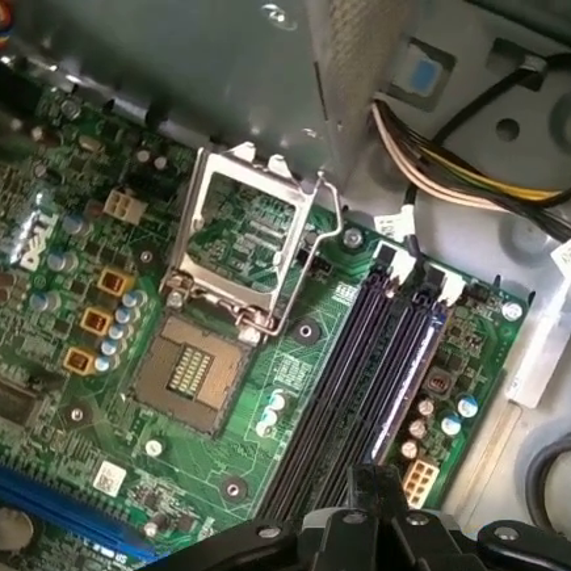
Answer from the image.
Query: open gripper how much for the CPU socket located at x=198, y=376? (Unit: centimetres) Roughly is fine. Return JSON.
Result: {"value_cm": 4}
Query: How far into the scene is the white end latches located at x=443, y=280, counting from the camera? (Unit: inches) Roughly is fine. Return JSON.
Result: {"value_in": 8}
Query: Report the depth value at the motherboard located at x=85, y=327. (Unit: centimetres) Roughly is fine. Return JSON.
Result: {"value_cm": 21}
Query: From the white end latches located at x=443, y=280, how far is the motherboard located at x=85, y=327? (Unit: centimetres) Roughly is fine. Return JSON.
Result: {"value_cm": 15}
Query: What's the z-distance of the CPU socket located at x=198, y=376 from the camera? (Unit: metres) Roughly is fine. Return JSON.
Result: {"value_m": 0.22}
